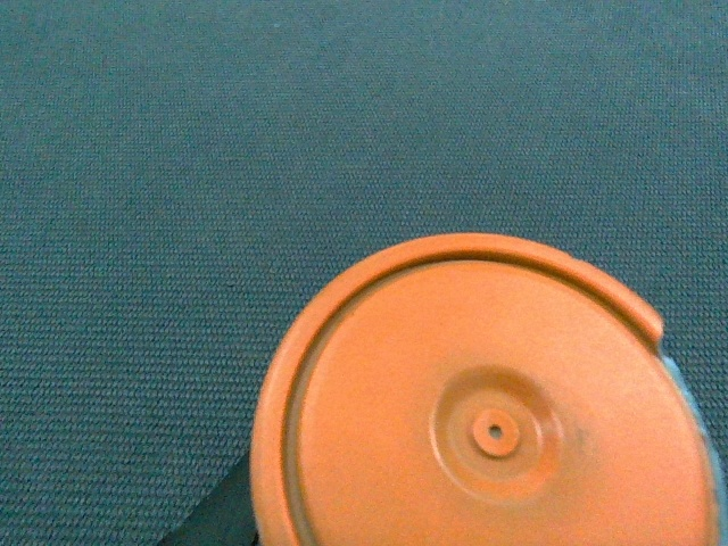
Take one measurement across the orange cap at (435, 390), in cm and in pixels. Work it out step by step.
True size ≈ 5.7 cm
Opposite edges: (262, 390), (678, 390)
Apparent size = 678 − 262 = 416 px
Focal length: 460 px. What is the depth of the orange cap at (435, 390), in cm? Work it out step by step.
Depth = focal length × true size / apparent size = 460 × 5.7 / 416 = 6.3 cm
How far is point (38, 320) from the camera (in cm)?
14.0
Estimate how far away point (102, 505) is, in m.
0.116
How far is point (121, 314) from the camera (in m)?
0.143
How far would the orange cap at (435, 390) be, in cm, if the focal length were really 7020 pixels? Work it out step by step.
Depth = focal length × true size / apparent size = 7020 × 5.7 / 416 = 96.2 cm
